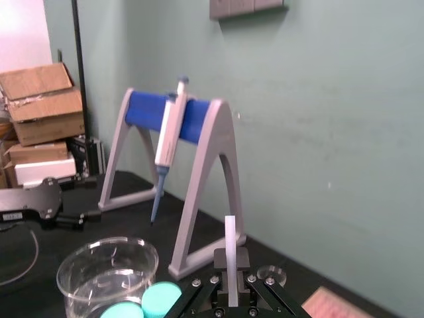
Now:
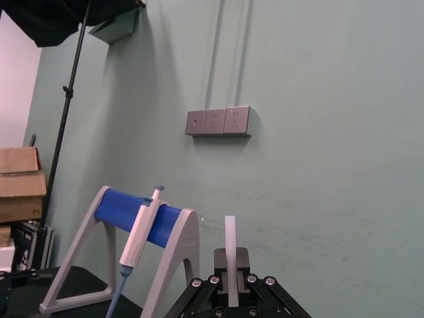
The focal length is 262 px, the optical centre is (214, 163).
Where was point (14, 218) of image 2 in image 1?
[65, 134]
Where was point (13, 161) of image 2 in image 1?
[47, 80]
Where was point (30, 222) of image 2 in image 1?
[80, 136]
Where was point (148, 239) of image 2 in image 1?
[180, 137]
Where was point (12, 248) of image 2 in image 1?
[71, 160]
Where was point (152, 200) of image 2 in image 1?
[177, 95]
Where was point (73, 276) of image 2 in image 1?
[120, 179]
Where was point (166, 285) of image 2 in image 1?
[204, 181]
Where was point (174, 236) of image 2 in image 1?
[206, 131]
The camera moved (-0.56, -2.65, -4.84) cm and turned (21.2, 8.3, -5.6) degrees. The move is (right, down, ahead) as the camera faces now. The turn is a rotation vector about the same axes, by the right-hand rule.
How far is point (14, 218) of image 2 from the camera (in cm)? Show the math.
Match in image 1: (65, 134)
Lens distortion: small
Corrected for the turn = (65, 134) rotated by (-21.2, -8.3, 5.6) degrees = (5, 216)
Parallax in x = 5 - 14 = -9 px, too small to triangulate
Depth by eye ≈ 157.6 cm
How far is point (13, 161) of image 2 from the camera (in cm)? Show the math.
Match in image 1: (47, 80)
Lens distortion: small
Corrected for the turn = (47, 80) rotated by (-21.2, -8.3, 5.6) degrees = (5, 158)
Parallax in x = 5 - 13 = -8 px, too small to triangulate
Depth by eye ≈ 156.5 cm
